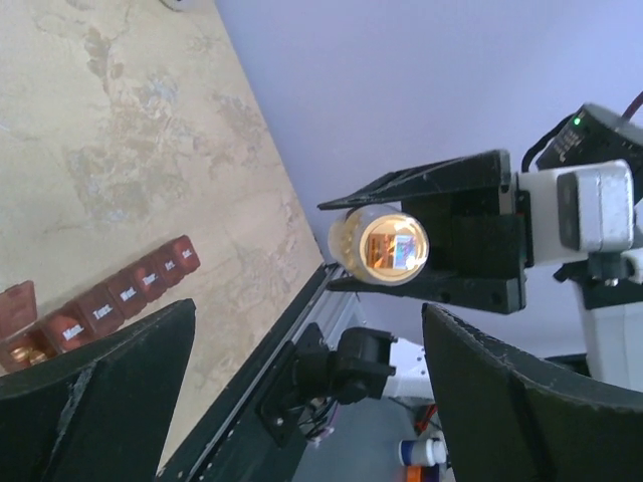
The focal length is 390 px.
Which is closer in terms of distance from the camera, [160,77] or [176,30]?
[160,77]

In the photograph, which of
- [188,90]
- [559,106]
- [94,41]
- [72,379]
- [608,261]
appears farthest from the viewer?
[559,106]

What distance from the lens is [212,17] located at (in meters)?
0.623

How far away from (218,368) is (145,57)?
383 mm

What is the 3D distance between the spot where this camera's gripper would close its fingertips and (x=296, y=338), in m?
0.472

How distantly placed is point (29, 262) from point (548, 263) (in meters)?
0.376

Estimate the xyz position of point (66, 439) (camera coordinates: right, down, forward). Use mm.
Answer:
(-50, 37, 74)

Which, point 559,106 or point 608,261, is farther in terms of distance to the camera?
point 559,106

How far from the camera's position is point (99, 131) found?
390 mm

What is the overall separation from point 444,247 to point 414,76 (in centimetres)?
46.0

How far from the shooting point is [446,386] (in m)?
0.117

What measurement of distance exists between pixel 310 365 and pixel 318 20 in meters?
0.554

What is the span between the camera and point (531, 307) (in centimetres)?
73.1

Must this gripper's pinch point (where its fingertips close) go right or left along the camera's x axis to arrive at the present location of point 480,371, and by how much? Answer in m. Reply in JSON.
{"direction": "right", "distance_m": 0.045}

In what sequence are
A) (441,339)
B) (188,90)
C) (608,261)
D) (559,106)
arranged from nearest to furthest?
(441,339)
(608,261)
(188,90)
(559,106)

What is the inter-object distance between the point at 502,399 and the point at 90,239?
374 mm

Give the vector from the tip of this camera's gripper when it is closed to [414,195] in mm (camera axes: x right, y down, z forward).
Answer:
(65, -56, 109)

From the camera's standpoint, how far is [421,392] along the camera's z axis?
1.613 ft

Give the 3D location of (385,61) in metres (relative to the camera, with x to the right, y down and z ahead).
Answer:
(0.095, -0.302, 0.646)

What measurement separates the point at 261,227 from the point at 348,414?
35.9 cm

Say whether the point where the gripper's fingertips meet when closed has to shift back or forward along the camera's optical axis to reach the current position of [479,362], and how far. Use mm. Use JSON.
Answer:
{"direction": "back", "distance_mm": 55}

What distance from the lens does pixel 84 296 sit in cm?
31.7

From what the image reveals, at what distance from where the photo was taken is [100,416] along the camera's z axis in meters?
0.085

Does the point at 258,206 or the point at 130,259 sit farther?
the point at 258,206

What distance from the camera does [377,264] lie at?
210mm

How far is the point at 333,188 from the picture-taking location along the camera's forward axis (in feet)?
2.487

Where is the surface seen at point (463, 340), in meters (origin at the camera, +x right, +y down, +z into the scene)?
(0.036, 0.026, 0.103)
